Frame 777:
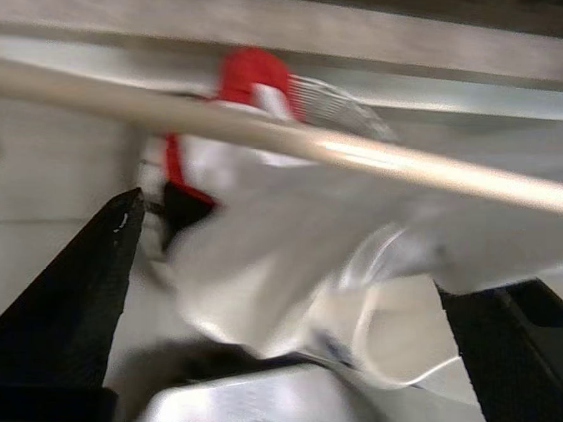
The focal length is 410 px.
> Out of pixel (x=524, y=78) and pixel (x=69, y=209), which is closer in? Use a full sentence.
Of pixel (x=524, y=78) and pixel (x=69, y=209), the shallower in depth is pixel (x=69, y=209).
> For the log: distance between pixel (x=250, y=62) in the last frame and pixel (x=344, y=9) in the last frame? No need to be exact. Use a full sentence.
The 3D distance between pixel (x=250, y=62) in the last frame and pixel (x=344, y=9) in the last frame comes to 0.28 metres.
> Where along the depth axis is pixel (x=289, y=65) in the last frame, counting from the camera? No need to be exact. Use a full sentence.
From the lens, pixel (x=289, y=65) in the last frame is about 0.71 metres away.
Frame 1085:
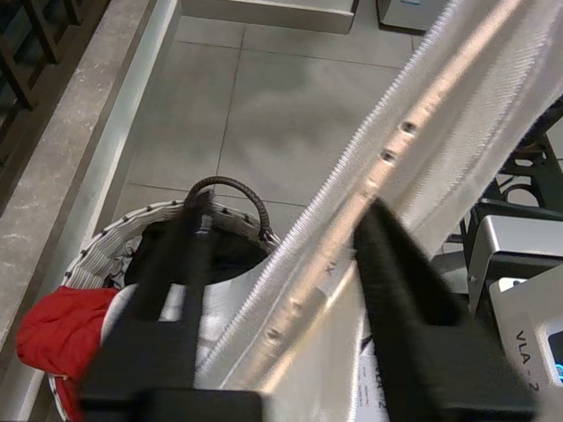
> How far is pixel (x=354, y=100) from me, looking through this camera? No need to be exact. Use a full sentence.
The distance between the lens and pixel (x=354, y=100) is 1.26 metres.
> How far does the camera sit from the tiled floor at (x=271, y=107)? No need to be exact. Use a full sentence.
The tiled floor at (x=271, y=107) is at a depth of 1.25 metres.
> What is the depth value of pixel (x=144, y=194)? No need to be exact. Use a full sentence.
The camera is separated from pixel (x=144, y=194) by 1.09 metres.
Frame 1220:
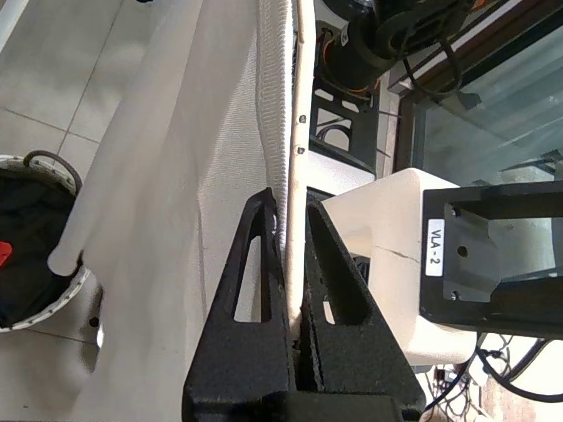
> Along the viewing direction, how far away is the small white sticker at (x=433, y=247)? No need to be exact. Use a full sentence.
From the lens, the small white sticker at (x=433, y=247) is about 0.29 metres away.
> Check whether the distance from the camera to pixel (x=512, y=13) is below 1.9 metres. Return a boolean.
true
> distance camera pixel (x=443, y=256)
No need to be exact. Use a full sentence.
Looking through the camera, pixel (x=443, y=256) is about 0.28 metres away.
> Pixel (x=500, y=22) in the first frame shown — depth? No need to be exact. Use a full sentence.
Pixel (x=500, y=22) in the first frame shown sits 0.81 metres from the camera.
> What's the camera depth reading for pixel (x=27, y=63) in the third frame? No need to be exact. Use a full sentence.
The camera sees pixel (x=27, y=63) in the third frame at a depth of 1.28 metres.
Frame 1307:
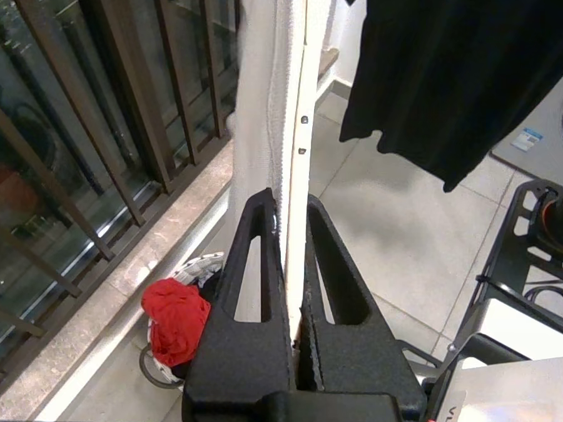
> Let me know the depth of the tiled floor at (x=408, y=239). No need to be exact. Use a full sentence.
The distance between the camera and the tiled floor at (x=408, y=239) comes out to 1.48 metres.
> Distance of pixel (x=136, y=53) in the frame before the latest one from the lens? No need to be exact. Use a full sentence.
The range from the camera to pixel (x=136, y=53) in the frame before the latest one is 1.42 metres.
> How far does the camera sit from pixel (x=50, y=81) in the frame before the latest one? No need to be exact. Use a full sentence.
Seen from the camera, pixel (x=50, y=81) in the frame before the latest one lies at a depth of 1.29 metres.
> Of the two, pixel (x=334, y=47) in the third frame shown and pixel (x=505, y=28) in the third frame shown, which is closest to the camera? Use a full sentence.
Between pixel (x=334, y=47) in the third frame shown and pixel (x=505, y=28) in the third frame shown, the one that comes first in depth is pixel (x=334, y=47) in the third frame shown.
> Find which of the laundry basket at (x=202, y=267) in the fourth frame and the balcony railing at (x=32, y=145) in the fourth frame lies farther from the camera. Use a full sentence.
Between the laundry basket at (x=202, y=267) in the fourth frame and the balcony railing at (x=32, y=145) in the fourth frame, the more distant from the lens is the laundry basket.
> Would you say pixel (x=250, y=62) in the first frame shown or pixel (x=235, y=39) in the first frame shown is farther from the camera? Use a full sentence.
Checking pixel (x=250, y=62) in the first frame shown against pixel (x=235, y=39) in the first frame shown, the farther from the camera turns out to be pixel (x=235, y=39) in the first frame shown.
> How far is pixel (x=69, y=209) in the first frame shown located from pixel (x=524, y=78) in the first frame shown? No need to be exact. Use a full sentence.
The straight-line distance between pixel (x=69, y=209) in the first frame shown and pixel (x=524, y=78) in the first frame shown is 0.92 metres.
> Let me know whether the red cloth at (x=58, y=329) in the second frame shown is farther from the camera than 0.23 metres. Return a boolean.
true
